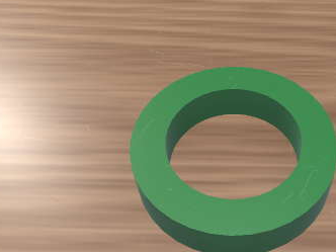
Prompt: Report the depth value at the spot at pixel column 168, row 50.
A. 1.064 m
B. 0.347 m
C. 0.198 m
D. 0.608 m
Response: B

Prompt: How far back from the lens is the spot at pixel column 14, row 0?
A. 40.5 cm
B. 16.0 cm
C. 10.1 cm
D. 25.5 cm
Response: A

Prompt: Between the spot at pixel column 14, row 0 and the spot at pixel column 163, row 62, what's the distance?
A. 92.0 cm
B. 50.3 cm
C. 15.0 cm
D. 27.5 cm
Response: C

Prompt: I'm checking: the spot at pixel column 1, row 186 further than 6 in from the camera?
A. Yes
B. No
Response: A

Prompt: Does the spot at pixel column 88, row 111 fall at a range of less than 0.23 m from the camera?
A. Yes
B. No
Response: B

